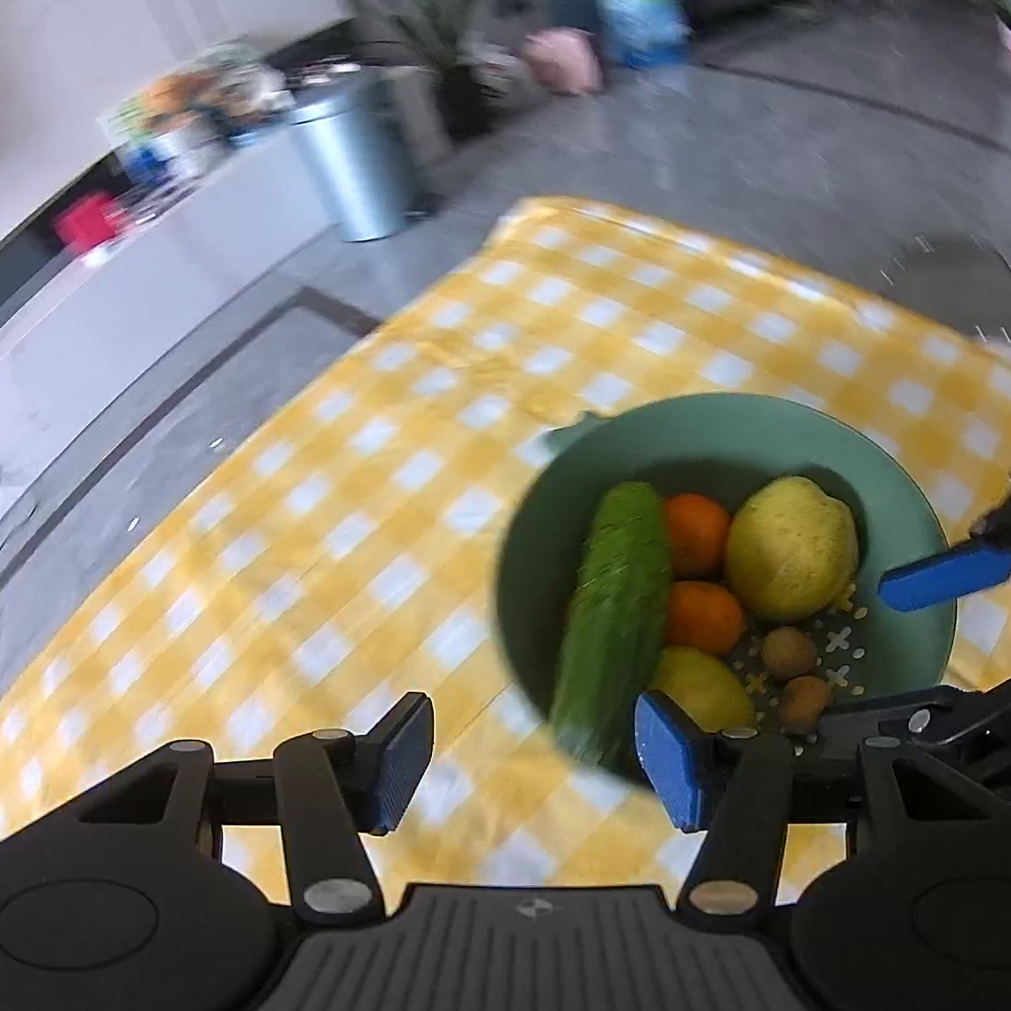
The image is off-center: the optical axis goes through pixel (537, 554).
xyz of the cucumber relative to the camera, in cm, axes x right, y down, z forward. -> 3.0, 3.0, 23.7
